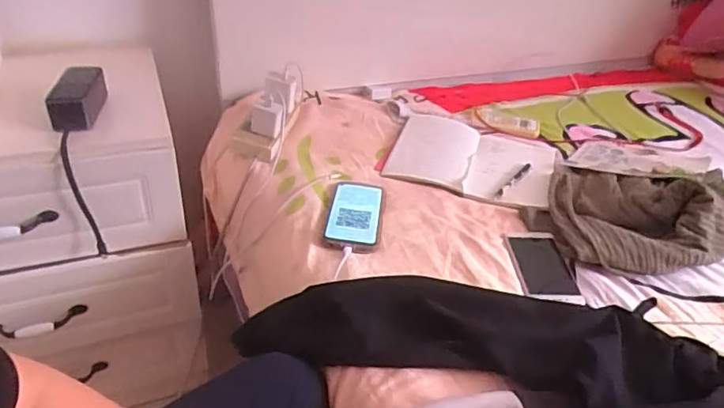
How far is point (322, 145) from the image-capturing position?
3.136 feet

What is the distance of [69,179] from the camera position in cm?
77.5

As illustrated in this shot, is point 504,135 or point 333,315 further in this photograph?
point 504,135

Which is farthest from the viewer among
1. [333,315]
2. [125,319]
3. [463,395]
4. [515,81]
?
[515,81]

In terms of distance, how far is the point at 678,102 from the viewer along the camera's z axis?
1.211 m

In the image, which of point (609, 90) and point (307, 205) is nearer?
point (307, 205)

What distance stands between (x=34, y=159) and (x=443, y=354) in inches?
22.74

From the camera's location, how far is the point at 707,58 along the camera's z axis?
1.282 meters

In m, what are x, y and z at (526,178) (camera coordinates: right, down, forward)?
(0.269, -0.042, 0.936)

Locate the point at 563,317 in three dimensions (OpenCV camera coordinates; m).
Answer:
(0.229, 0.129, 0.649)

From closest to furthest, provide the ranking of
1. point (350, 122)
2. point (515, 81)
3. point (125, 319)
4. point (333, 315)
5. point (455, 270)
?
point (333, 315) → point (455, 270) → point (125, 319) → point (350, 122) → point (515, 81)

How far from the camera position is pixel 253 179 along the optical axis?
903 millimetres

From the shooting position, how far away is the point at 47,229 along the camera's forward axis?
80.0 centimetres

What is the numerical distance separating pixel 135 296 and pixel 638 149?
89.4 centimetres

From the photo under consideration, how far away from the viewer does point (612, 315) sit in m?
0.643

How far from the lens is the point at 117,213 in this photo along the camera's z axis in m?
0.828

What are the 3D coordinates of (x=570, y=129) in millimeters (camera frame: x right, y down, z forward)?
(401, -144, 1099)

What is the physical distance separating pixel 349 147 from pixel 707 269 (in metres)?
0.554

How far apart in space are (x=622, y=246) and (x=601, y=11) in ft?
2.804

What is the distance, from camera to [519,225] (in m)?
0.845

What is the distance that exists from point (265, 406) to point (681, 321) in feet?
1.664

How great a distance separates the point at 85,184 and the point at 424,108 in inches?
24.00

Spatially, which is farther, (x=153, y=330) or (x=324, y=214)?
(x=153, y=330)
